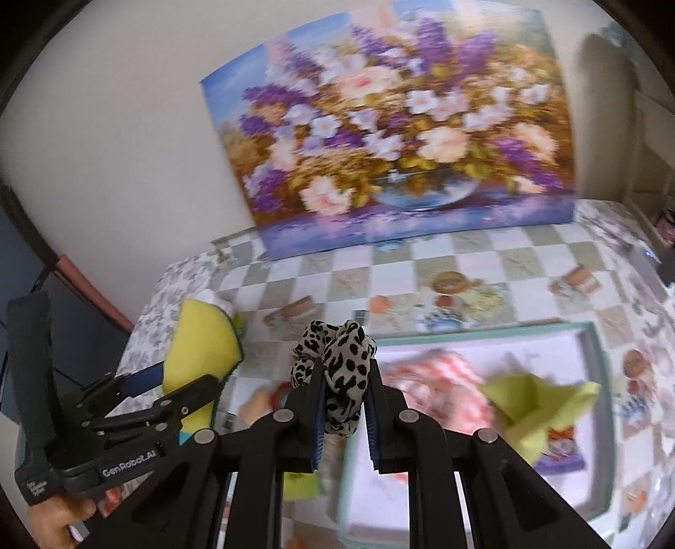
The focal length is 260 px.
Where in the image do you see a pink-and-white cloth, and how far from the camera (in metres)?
(439, 376), 0.238 metres

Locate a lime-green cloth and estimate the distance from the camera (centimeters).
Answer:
(536, 406), 17.2 centimeters

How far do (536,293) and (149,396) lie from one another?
70.8 cm

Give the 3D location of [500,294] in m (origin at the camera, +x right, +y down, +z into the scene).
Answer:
(0.210, -0.004, 0.298)

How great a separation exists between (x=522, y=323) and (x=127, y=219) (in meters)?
1.025

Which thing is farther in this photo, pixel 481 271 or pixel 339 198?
pixel 339 198

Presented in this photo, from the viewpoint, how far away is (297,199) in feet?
1.348

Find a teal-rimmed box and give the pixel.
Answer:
(591, 334)

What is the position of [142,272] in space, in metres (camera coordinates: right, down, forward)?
(-0.792, -0.100, 0.805)

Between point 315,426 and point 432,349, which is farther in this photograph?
point 432,349

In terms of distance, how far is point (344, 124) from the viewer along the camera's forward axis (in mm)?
320

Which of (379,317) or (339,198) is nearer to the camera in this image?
(379,317)

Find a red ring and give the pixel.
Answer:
(281, 391)

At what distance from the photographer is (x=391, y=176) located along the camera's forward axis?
0.357 m

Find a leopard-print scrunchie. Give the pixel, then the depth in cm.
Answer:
(338, 363), 10.3 cm

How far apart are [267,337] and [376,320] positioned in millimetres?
173

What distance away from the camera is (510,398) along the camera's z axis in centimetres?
20.0

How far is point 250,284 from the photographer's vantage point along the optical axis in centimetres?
48.8

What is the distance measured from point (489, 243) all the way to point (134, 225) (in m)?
0.954

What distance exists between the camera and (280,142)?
0.352 meters

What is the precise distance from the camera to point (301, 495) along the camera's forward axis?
217 millimetres

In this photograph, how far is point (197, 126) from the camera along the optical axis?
38.5 centimetres
